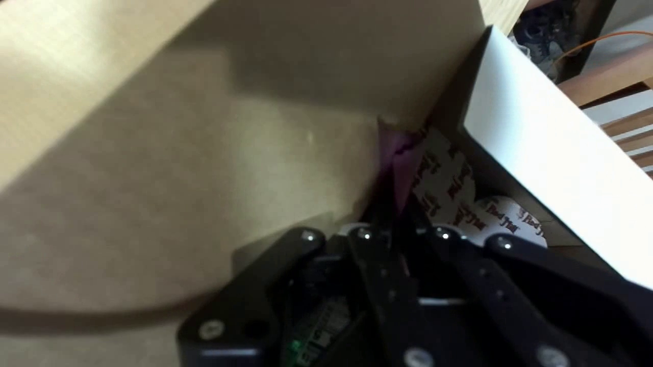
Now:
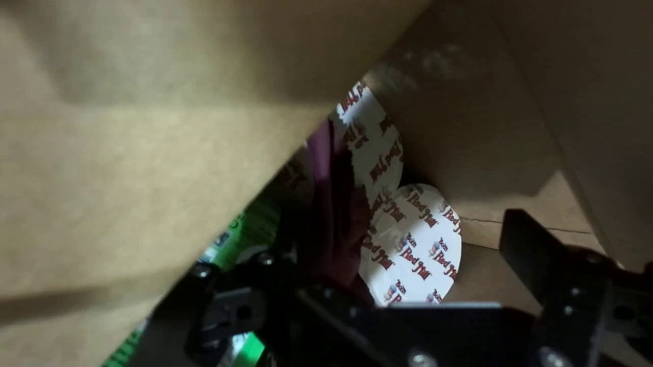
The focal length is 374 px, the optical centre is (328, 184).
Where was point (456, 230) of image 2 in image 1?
[537, 232]
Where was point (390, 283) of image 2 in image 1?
hidden
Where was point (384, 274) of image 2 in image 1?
hidden
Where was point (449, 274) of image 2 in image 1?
hidden
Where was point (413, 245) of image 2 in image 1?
hidden
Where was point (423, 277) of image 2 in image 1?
hidden
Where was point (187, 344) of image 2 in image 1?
on the gripper
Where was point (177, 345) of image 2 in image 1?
on the gripper
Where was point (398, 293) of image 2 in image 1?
hidden
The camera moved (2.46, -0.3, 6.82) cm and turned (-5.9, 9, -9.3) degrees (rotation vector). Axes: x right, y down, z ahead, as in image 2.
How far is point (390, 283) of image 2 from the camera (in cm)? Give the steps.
Match in image 1: hidden, so can't triangulate
Depth by eye ≈ 25.1 cm
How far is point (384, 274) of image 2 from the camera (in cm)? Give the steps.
Match in image 1: hidden, so can't triangulate
Depth by eye ≈ 24.8 cm
